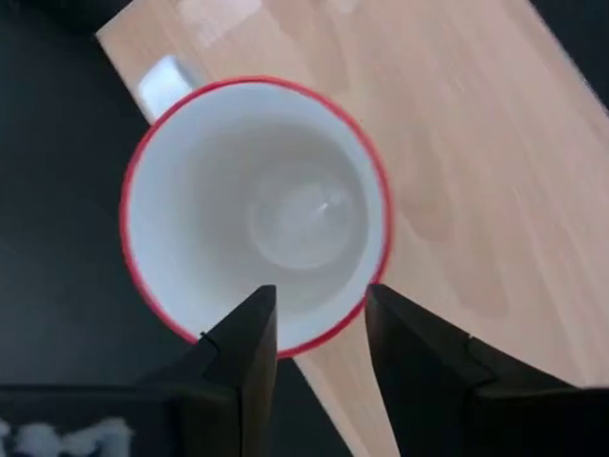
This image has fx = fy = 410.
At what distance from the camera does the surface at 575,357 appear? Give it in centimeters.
21.3 cm
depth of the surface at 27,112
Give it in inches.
11.7 in
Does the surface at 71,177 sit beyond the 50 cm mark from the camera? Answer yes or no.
no
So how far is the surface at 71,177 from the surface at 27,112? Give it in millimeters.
61 mm
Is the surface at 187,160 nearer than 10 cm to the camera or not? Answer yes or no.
no
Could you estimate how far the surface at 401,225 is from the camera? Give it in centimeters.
21.9 cm
